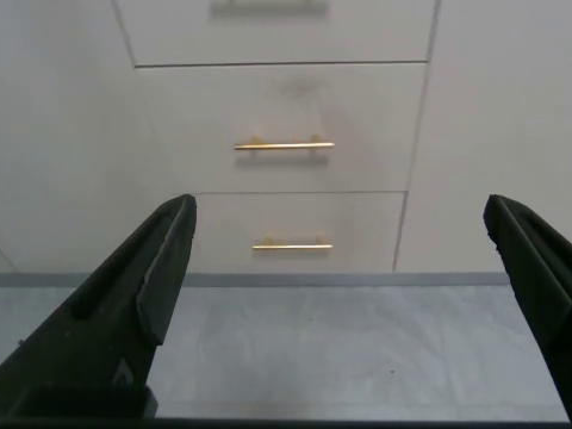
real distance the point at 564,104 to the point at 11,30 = 77.9 cm
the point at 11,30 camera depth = 53.2 cm
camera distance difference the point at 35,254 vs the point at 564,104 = 30.9 cm
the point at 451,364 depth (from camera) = 72.3 cm
